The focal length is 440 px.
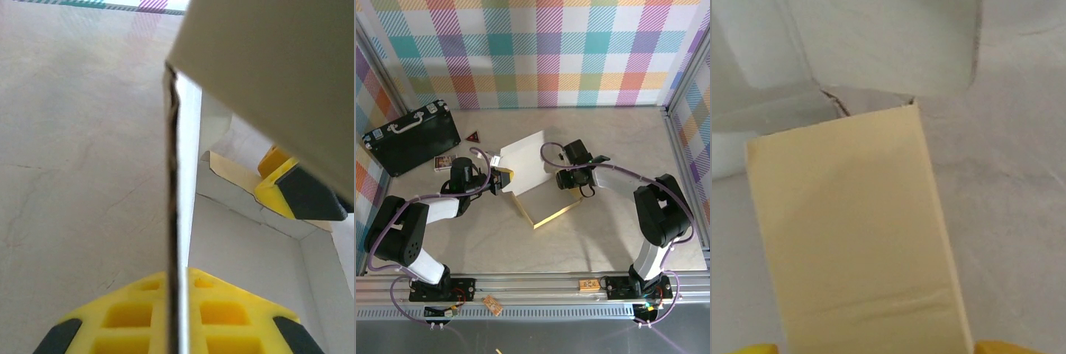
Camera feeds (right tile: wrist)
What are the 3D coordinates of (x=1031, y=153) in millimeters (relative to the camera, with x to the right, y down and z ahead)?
(43, -7, 136)

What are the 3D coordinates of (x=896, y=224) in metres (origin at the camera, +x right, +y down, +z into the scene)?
(0.002, 0.010, 0.093)

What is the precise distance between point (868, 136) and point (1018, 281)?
2.78 inches

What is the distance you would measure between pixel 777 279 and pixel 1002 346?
0.047 metres

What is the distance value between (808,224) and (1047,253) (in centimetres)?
7.8

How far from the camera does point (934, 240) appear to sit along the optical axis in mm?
94

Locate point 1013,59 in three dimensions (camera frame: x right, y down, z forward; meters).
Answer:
(0.038, -0.036, 0.138)

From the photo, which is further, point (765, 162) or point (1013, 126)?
point (1013, 126)

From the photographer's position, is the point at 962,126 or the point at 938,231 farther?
the point at 962,126

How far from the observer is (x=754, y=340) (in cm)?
13.8

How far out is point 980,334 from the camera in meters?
0.134

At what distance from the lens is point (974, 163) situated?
13.7 cm

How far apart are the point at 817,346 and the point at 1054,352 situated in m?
0.080

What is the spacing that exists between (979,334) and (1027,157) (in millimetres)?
56

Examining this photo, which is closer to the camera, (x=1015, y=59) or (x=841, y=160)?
(x=841, y=160)

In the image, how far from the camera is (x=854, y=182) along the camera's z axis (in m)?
0.094

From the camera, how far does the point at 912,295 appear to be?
0.091 metres

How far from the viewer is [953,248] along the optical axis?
5.35 inches

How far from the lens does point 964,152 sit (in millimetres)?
138

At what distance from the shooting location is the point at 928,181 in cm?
9.6

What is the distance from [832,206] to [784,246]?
0.043 feet
